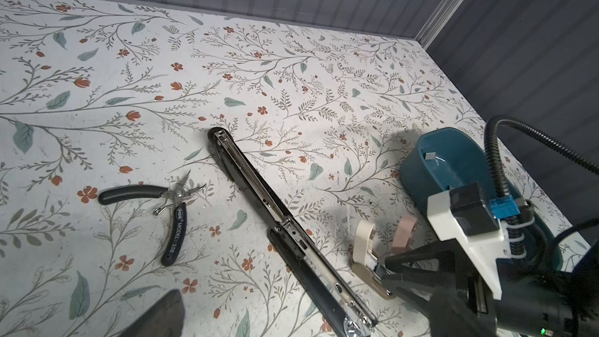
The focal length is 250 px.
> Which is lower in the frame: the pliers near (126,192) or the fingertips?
the fingertips
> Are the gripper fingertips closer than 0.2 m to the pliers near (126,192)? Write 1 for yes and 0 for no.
0
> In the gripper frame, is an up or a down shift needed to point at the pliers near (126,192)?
down
